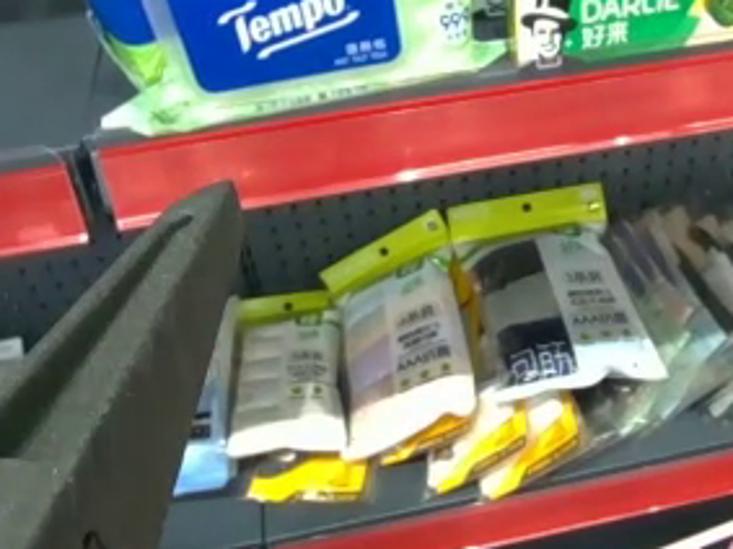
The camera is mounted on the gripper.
Question: Depth of the spot at <117, 182> from the viewer in inches?
Answer: About 16.3 inches.

Question: Need depth of the spot at <617, 244> from the camera. (in inches)
Answer: About 31.6 inches.

Question: Find the distance between the spot at <630, 234> and the camera. (in inches)
Answer: About 32.1 inches.

